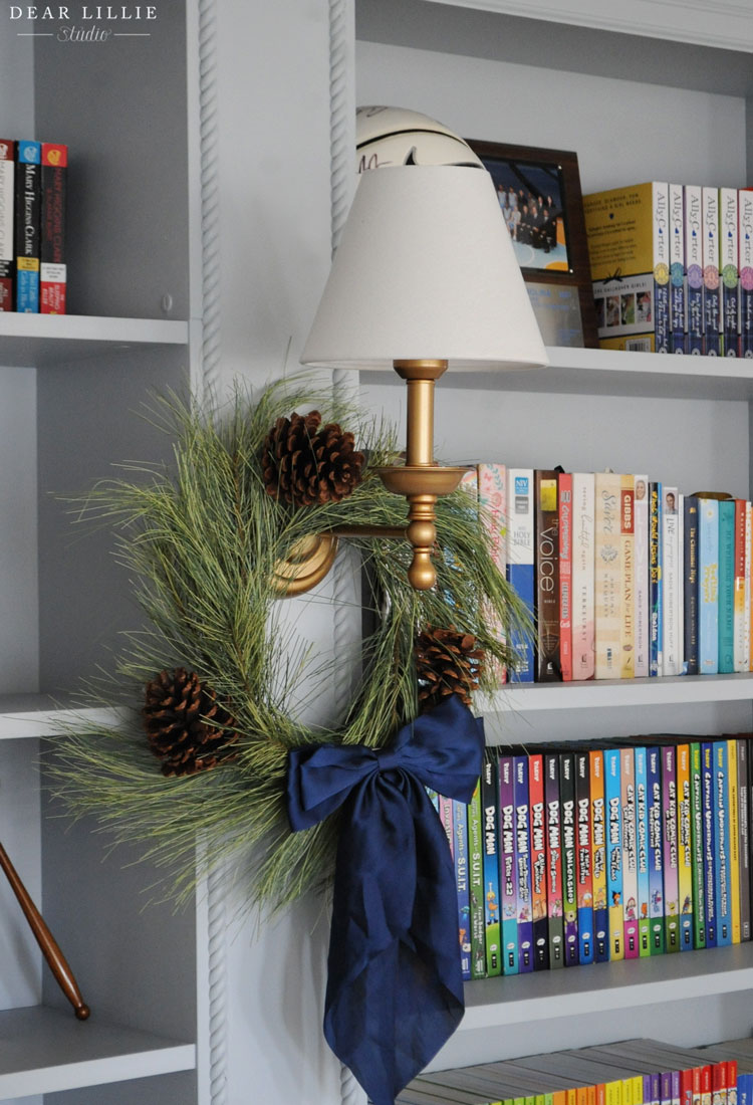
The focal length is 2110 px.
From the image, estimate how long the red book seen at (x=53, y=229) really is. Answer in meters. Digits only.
0.16

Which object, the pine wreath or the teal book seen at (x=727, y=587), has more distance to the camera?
teal book

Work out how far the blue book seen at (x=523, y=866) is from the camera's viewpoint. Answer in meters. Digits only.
2.19

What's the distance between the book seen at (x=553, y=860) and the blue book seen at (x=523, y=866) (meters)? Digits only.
0.04

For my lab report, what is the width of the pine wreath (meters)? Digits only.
0.47

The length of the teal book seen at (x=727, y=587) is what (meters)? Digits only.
0.19

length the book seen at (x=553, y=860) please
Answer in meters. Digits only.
0.23

